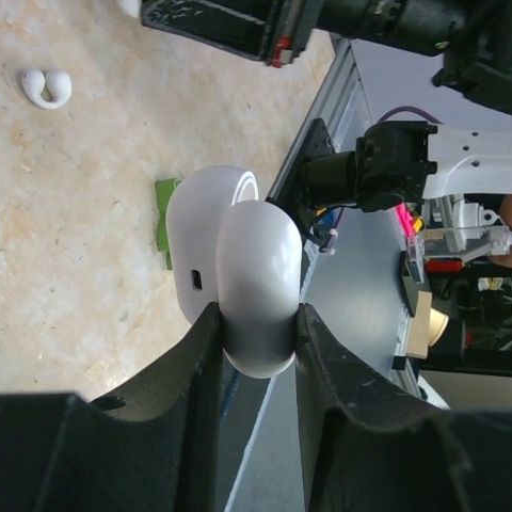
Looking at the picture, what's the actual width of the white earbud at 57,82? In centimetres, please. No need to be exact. I'd estimate 3cm.
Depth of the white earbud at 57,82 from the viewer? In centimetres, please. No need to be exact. Looks like 27cm.
